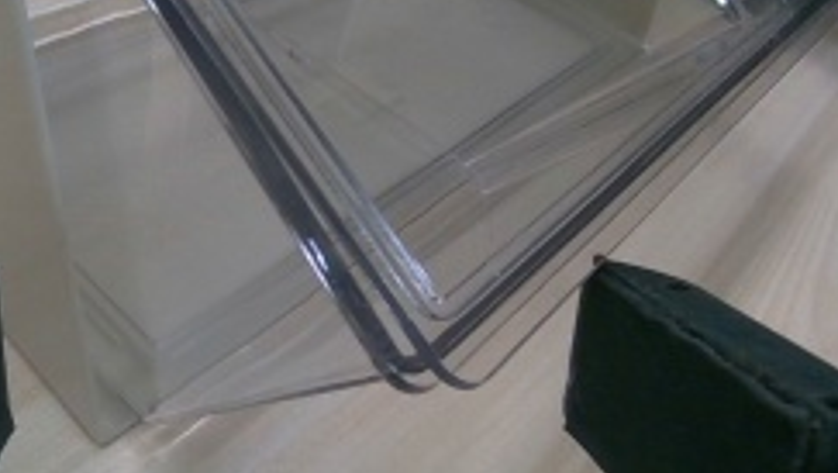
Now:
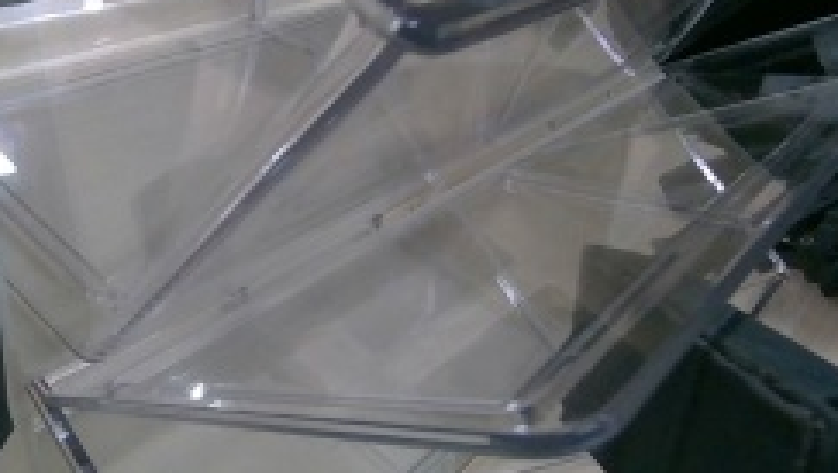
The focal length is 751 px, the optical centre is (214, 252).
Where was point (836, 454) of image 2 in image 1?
on the gripper
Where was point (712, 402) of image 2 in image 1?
on the gripper
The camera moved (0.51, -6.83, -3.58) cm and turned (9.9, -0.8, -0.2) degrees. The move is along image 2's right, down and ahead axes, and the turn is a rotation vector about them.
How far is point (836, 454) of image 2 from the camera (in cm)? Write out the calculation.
Same point in image 1: it moves with the camera, so can't triangulate
Estimated depth ~ 6.2 cm
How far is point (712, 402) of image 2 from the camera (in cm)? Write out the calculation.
Same point in image 1: it moves with the camera, so can't triangulate
Estimated depth ~ 7.4 cm
